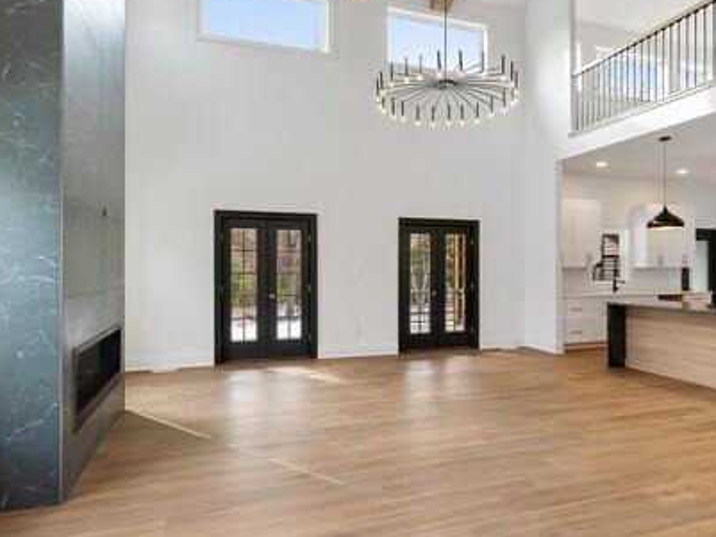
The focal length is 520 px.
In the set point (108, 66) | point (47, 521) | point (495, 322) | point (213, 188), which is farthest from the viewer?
point (495, 322)

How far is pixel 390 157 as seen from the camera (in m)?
7.66

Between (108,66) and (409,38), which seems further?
(409,38)

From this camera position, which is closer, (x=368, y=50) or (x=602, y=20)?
(x=368, y=50)

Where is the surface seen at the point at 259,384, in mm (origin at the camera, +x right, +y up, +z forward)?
(-1076, -1287, 5825)

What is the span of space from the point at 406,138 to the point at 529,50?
267 centimetres

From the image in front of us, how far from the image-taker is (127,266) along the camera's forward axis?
21.6 ft

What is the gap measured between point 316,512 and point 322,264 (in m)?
4.75

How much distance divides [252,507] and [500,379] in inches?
149

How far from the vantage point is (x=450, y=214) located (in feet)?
26.1

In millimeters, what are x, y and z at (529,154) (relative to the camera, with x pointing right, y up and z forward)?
(2793, 1854, 8296)

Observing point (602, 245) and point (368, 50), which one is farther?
point (602, 245)

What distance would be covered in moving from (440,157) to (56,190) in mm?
5947

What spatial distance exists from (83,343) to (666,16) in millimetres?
10652

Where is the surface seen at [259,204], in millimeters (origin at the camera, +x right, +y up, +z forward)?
(-1310, 869, 7087)

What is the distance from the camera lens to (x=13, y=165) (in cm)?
282

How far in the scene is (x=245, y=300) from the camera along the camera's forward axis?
23.4 feet

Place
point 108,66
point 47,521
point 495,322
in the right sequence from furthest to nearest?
point 495,322 > point 108,66 > point 47,521

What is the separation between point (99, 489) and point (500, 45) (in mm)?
8063

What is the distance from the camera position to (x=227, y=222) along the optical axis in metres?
7.06

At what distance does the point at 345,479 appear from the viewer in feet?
10.5

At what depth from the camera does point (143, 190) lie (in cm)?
664

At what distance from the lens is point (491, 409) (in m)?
4.69
